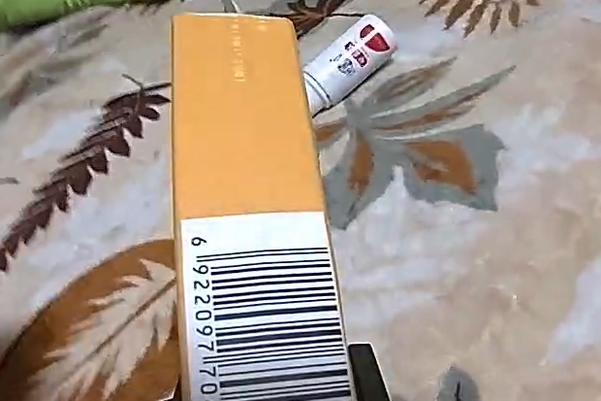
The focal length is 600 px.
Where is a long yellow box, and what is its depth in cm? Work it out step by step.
Pixel: (256, 214)
Edge pixels: (177, 311), (339, 295)
Size in pixels = sqrt((339 - 177)**2 + (311 - 295)**2) = 163 px
Real size ~ 2.5 cm
Distance = focal length * real size / size in pixels = 600 * 2.5 / 163 = 9.2 cm
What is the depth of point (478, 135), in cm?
29.8
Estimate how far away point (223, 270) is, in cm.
9.1
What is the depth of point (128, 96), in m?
0.448
